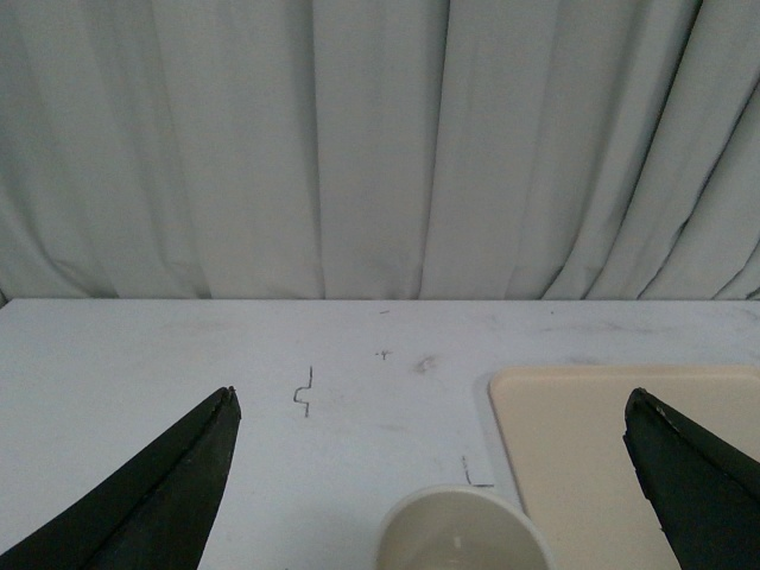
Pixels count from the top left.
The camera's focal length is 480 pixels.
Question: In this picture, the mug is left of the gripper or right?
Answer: Right.

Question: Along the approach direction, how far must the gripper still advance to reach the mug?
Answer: 4.0 inches.

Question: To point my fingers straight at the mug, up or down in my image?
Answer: Down.

